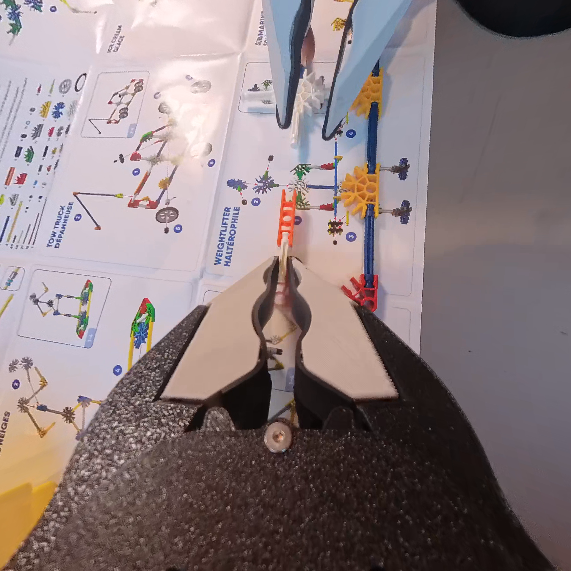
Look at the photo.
**Question:** How much distance separates the camera from the point at (504, 416) (cm)? Round it.
**Answer:** 13 centimeters

**Question:** Could you check if the point at (458, 93) is closer to the camera than 8.6 centimeters? Return a boolean.
**Answer:** false

**Question:** what is distance between the point at (82, 356) and the point at (101, 71)
[cm] Round it.
**Answer:** 25 centimeters

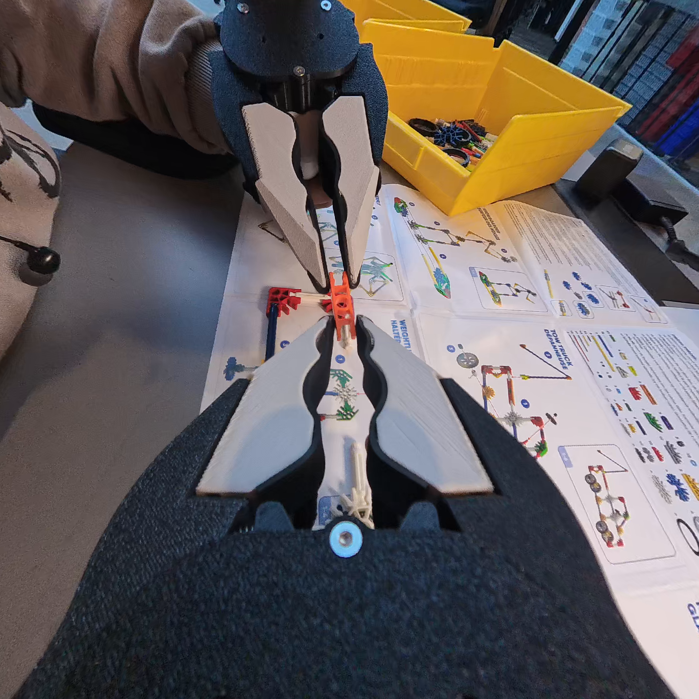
**Question:** How much distance separates the camera from the point at (641, 297) (cm)? Round it.
**Answer:** 32 centimeters

**Question:** Could you check if the point at (376, 509) is closer to the camera than 10 centimeters? Return a boolean.
**Answer:** false

**Question:** what is distance between the point at (197, 313) and the point at (641, 297)
[cm] Round it.
**Answer:** 44 centimeters

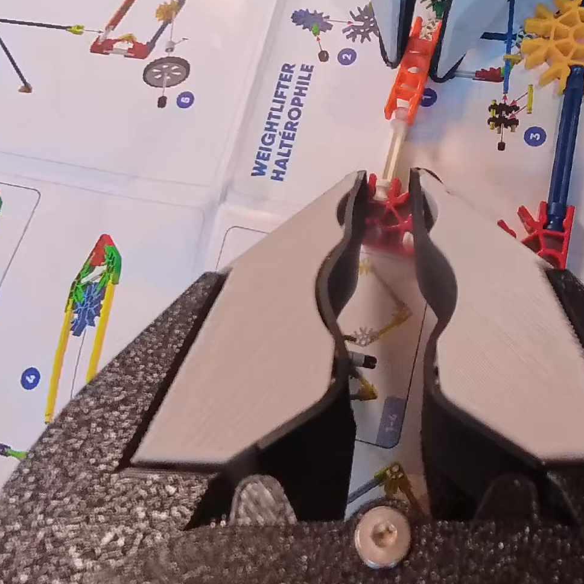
**Question:** How much distance separates the camera from the point at (116, 148) (cm)? Round it.
**Answer:** 19 centimeters

**Question:** Could you check if the point at (277, 409) is closer to the camera than 4 centimeters? Return a boolean.
**Answer:** false

**Question:** what is distance between the point at (277, 409) and the point at (78, 133)
[cm] Round it.
**Answer:** 16 centimeters

